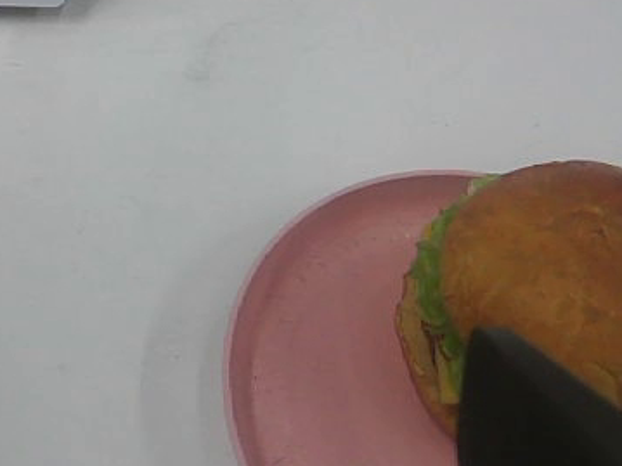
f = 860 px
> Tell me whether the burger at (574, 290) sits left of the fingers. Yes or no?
no
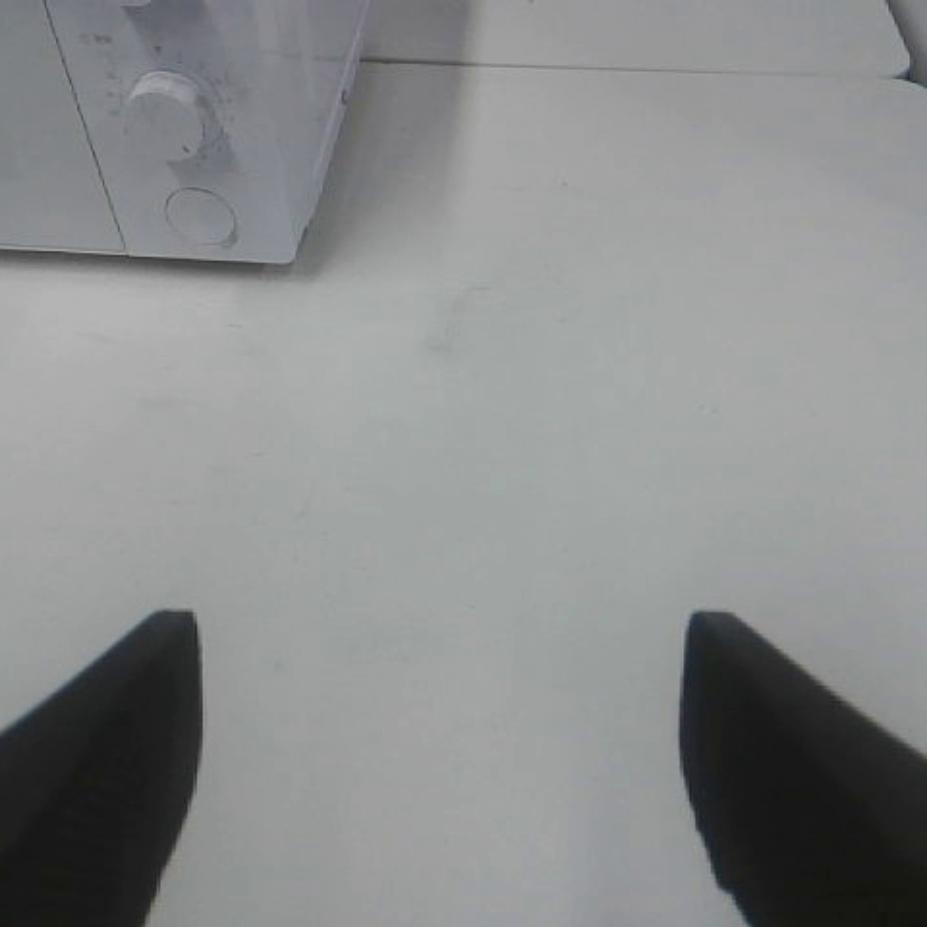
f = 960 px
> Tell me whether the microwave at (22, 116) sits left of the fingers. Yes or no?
yes
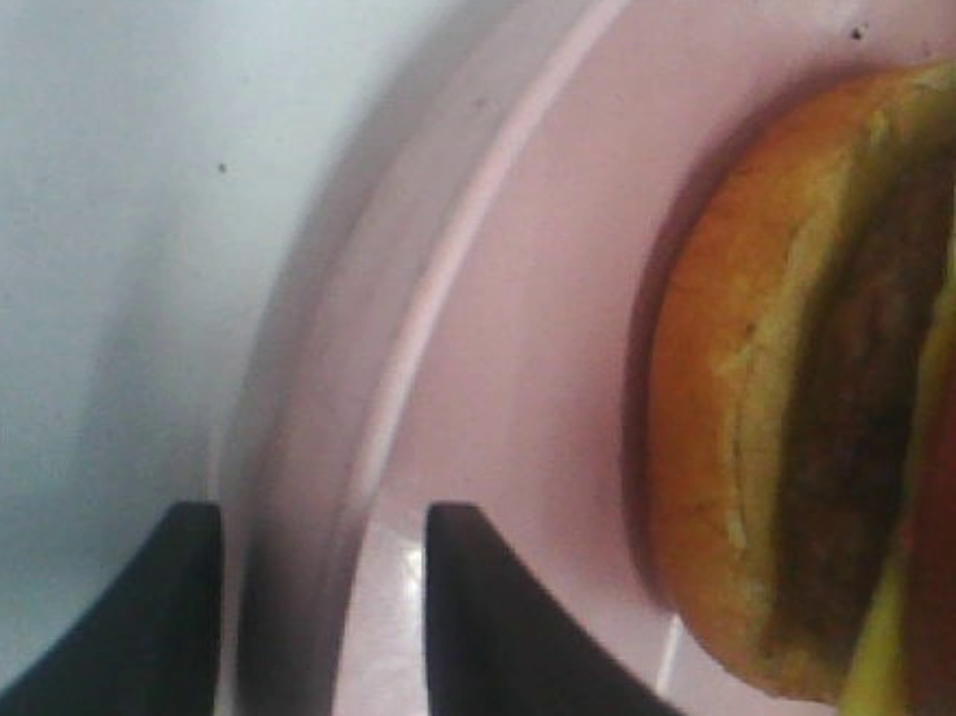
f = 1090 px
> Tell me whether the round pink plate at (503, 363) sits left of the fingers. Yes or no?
no
